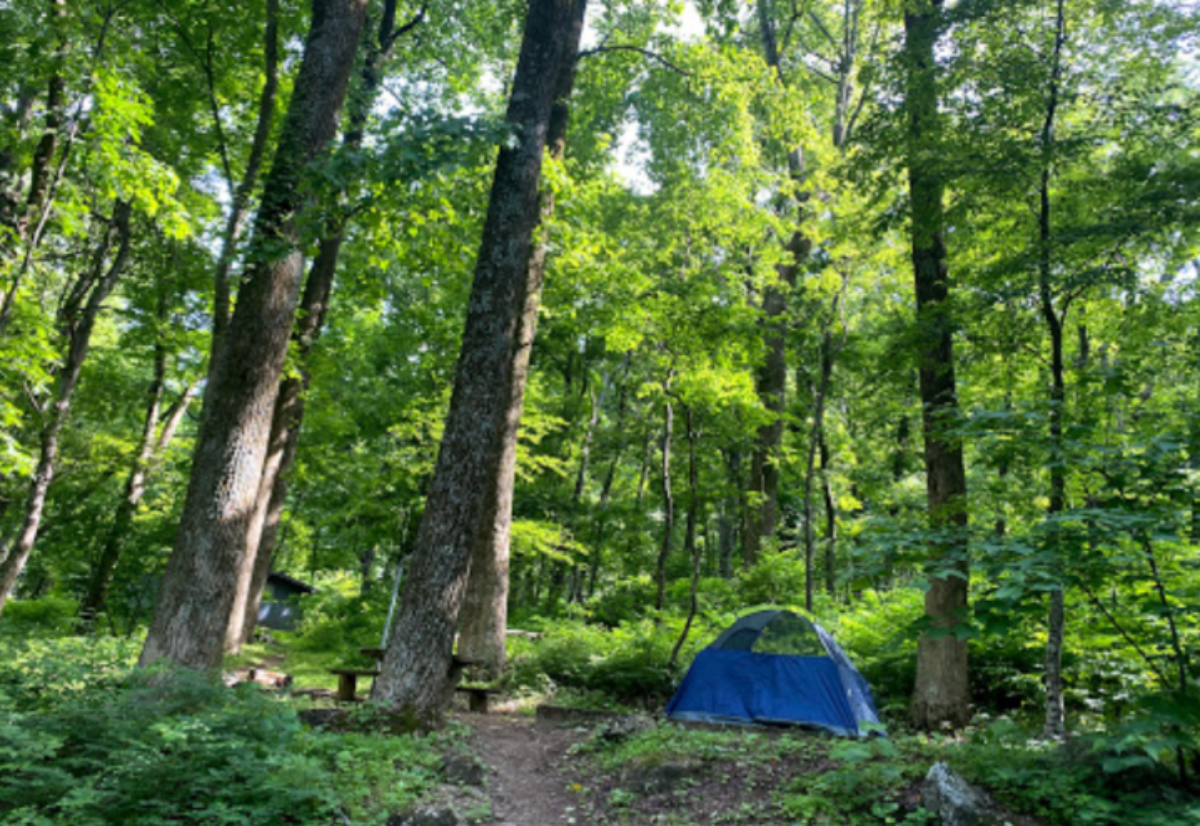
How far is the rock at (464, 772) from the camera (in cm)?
517.4
